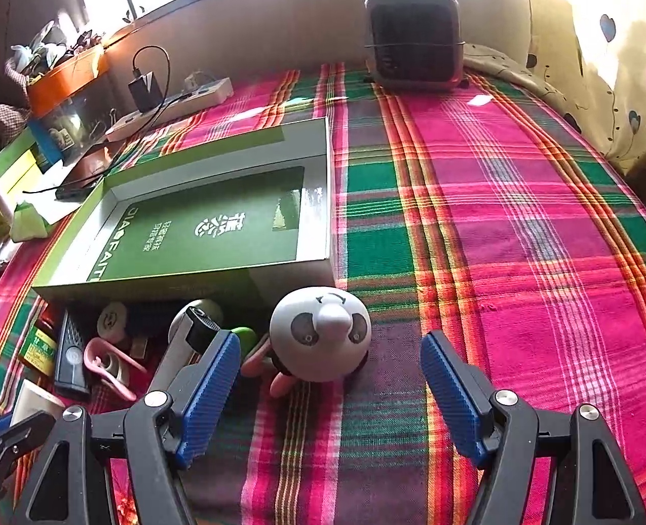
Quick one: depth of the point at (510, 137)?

That's 238 millimetres.

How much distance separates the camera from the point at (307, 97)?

Depth: 361 millimetres.

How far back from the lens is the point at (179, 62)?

Roughly 509 millimetres from the viewpoint.

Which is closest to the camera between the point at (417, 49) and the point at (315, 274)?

It's the point at (315, 274).

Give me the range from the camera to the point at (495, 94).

Approximately 311 millimetres.

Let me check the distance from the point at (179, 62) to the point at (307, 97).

They're about 384 millimetres apart.

